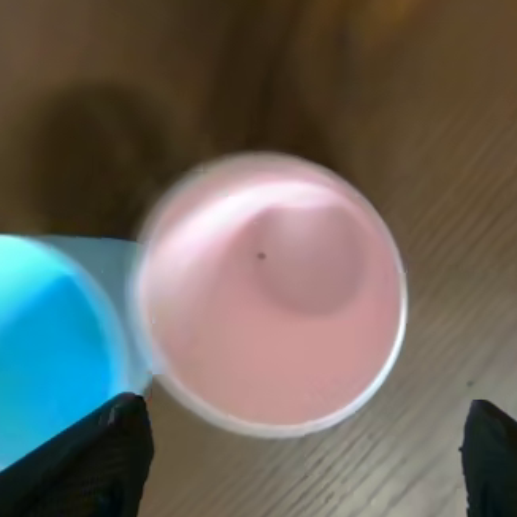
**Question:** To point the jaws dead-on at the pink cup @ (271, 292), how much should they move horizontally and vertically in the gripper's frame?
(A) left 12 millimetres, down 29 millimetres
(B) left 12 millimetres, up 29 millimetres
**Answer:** A

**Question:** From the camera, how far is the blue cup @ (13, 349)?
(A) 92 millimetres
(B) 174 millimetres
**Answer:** B

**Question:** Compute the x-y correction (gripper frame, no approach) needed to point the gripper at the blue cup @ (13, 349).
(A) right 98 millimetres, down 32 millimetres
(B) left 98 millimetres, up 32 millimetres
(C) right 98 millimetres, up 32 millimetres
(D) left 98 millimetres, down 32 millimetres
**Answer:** D

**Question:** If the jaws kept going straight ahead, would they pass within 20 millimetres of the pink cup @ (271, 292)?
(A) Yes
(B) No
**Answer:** B

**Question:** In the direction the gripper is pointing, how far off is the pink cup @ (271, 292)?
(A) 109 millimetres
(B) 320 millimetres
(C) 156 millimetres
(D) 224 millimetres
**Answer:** A

